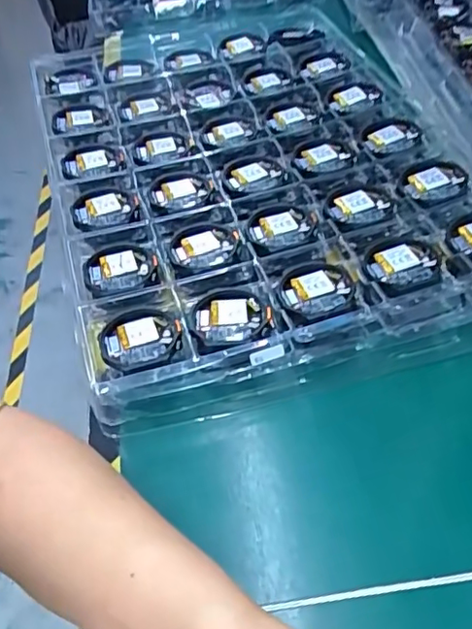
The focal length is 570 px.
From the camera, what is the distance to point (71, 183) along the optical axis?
46.9cm

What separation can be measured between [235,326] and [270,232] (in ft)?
0.312

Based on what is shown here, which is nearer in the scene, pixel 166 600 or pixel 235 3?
pixel 166 600

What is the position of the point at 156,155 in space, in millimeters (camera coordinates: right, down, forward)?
(-64, -127, 490)

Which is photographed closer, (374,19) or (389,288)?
(389,288)

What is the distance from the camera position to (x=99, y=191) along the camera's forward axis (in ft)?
1.531

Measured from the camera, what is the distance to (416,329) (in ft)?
1.120

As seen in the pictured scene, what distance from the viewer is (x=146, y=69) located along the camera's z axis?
61.7cm

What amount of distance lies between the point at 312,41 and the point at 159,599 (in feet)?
1.883

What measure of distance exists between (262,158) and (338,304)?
0.177 metres

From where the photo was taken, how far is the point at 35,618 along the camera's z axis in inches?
38.83

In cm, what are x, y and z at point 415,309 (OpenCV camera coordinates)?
(10.7, -0.2, 34.3)

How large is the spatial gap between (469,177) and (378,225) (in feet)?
0.272

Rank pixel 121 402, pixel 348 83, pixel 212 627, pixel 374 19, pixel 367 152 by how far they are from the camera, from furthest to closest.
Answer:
pixel 374 19
pixel 348 83
pixel 367 152
pixel 121 402
pixel 212 627

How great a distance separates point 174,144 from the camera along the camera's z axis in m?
0.505

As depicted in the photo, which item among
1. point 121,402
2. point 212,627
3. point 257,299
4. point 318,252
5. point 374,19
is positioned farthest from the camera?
point 374,19

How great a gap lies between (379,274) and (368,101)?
227 mm

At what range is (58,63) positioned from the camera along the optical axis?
2.084ft

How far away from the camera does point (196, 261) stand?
0.395 meters

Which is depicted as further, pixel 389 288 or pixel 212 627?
pixel 389 288

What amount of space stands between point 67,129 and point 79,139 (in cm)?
3.2

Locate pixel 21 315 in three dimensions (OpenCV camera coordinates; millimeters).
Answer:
(-606, 9, 1647)

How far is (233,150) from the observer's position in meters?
0.491
